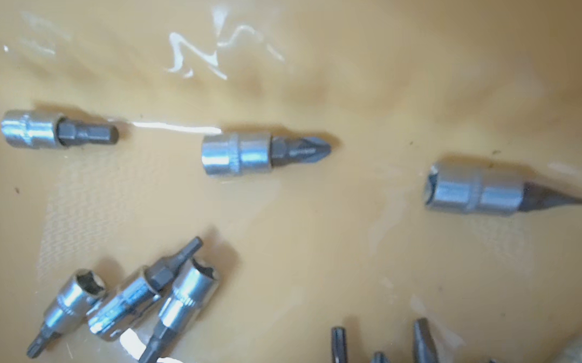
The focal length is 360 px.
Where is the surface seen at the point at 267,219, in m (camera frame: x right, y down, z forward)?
(-0.007, 0.010, 0.104)

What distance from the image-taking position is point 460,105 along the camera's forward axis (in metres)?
0.10

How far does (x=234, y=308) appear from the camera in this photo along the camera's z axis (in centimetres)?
10.1

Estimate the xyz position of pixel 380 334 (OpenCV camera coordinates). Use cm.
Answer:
(2.3, 3.9, 9.9)

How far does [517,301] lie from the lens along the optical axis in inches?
3.93

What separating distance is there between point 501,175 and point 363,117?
0.03 m

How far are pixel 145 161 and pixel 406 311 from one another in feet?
0.27

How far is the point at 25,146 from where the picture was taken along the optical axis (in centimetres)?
9.9

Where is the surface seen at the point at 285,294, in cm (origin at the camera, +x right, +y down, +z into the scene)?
(-0.2, 3.0, 10.1)

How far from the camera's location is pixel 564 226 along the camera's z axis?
0.334 feet

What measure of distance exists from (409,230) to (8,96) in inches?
4.91

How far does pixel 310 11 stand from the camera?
0.10m

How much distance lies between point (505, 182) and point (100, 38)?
4.27 inches

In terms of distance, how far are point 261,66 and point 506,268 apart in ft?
0.26

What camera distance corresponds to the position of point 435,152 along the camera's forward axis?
10.4 centimetres

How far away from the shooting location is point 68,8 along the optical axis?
0.09 metres

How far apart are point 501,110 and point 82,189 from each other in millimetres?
115

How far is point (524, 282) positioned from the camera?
0.329 feet
